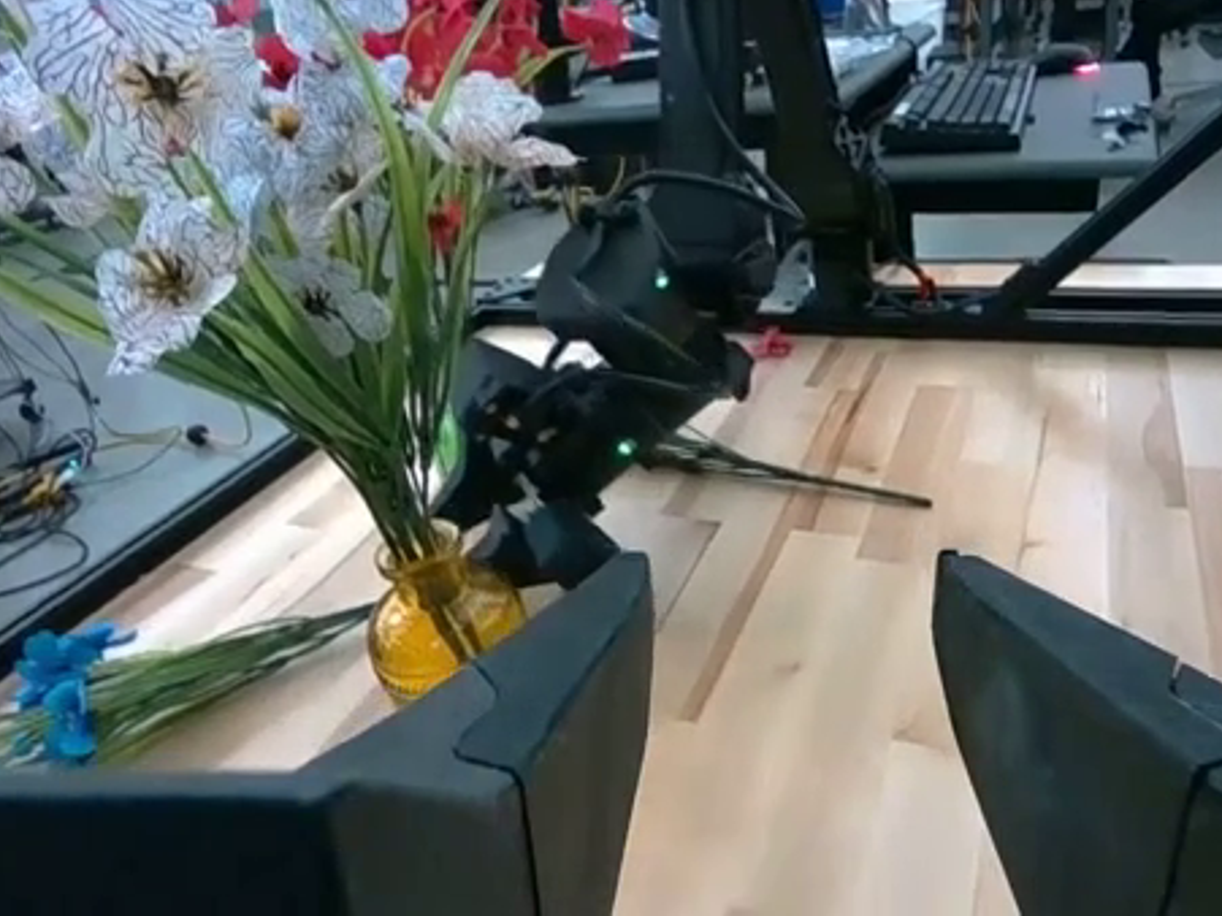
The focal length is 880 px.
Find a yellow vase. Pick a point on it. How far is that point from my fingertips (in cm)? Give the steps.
Where the fingertips would meet: pixel (798, 591), depth ≈ 11.0 cm
Yellow vase: pixel (448, 613), depth ≈ 33.8 cm
Forward = object depth - fingertip depth = 33.8 - 11.0 = 22.8 cm
Right of the fingertips ≈ -11.4 cm
Down from the fingertips ≈ 4.9 cm
Distance = √(forward² + right² + down²) = √(22.8² + (-11.4)² + 4.9²) = 26.0 cm
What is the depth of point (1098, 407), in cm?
60.6
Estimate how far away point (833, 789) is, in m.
0.369
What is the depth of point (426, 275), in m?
0.259
